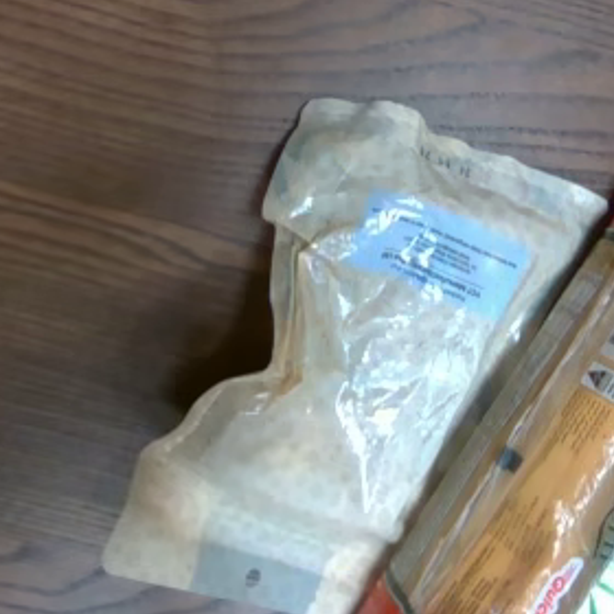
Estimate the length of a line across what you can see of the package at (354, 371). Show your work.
Actual span ≈ 21.8 cm
Opposite edges: (248, 600), (461, 143)
Span in the image = √((461 − 248)² + (600 − 143)²) = 504 px
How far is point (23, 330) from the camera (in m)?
0.32
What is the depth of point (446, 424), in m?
0.30
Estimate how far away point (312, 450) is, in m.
0.29
